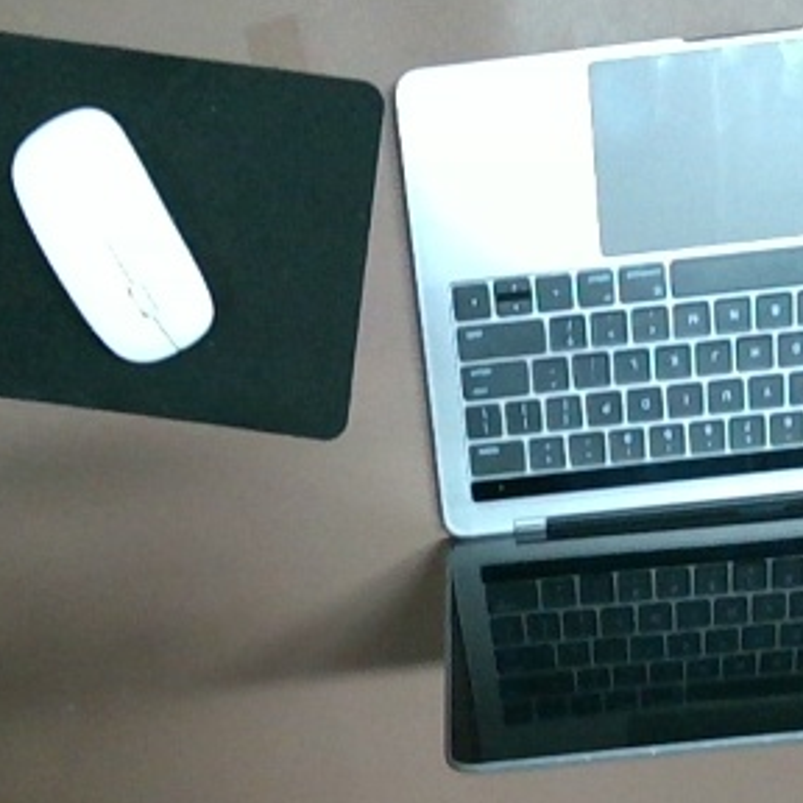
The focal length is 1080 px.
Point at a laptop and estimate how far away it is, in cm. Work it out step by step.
Pixel: (765, 274)
Edges: (744, 35), (798, 511)
Apparent size = √((798 − 744)² + (511 − 35)²) = 479 px
Real size ≈ 21.6 cm
Depth = focal length × real size / apparent size = 1080 × 21.6 / 479 = 48.7 cm
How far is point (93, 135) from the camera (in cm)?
46.6
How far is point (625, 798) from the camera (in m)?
0.563
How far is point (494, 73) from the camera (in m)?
0.466
